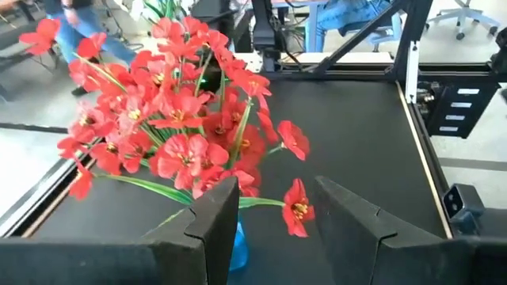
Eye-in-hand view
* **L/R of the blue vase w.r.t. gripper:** left
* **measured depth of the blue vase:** 36 cm
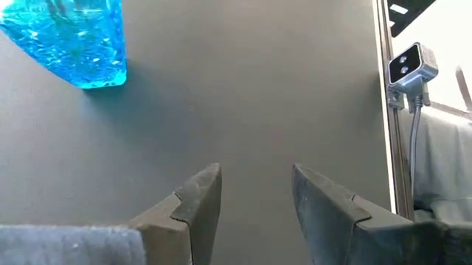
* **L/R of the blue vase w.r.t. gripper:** left
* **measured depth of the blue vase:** 15 cm
